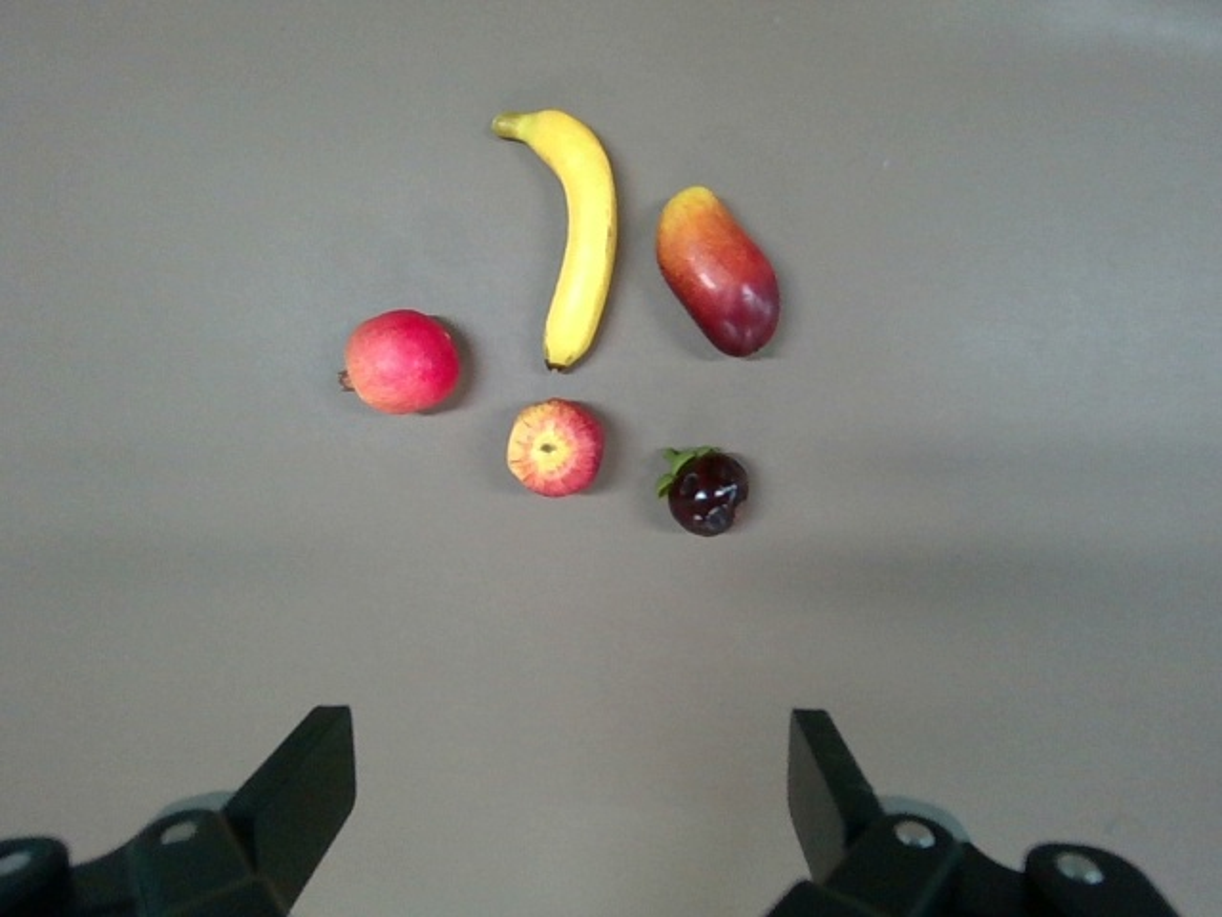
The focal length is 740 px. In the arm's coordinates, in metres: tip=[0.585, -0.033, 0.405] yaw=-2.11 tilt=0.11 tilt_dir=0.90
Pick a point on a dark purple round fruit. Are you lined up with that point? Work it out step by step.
Dark purple round fruit: pixel (701, 488)
Spot straight below the gripper: (660, 507)
Gap right in the image ≈ 0.032 m
Gap up in the image ≈ 0.020 m
Image right, in the arm's axes = (cos(yaw), sin(yaw)) = (cos(-2.11), sin(-2.11)) = (-0.513, -0.858)
Image up, in the arm's axes = (-sin(yaw), cos(yaw)) = (0.858, -0.513)
Move = gap right × image right + gap up × image up = 0.032 × (-0.513, -0.858) + 0.020 × (0.858, -0.513) = (0.001, -0.038) m
Goal = tip + move = (0.585, -0.033) + (0.001, -0.038) = (0.586, -0.071) m
Distance to move = √(0.001² + (-0.038)²) = 0.038 m
Lined up (within 0.02 m)? 0.038 ≥ 0.02, so no
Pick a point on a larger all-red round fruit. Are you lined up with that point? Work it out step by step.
Larger all-red round fruit: pixel (401, 354)
Spot straight below the gripper: (660, 507)
Gap right in the image ≈ -0.172 m
Gap up in the image ≈ 0.118 m
Image right, in the arm's axes = (cos(yaw), sin(yaw)) = (cos(-2.11), sin(-2.11)) = (-0.513, -0.858)
Image up, in the arm's axes = (-sin(yaw), cos(yaw)) = (0.858, -0.513)
Move = gap right × image right + gap up × image up = -0.172 × (-0.513, -0.858) + 0.118 × (0.858, -0.513) = (0.189, 0.087) m
Goal = tip + move = (0.585, -0.033) + (0.189, 0.087) = (0.774, 0.054) m
Distance to move = √(0.189² + 0.087²) = 0.208 m
Lined up (within 0.02 m)? 0.208 ≥ 0.02, so no
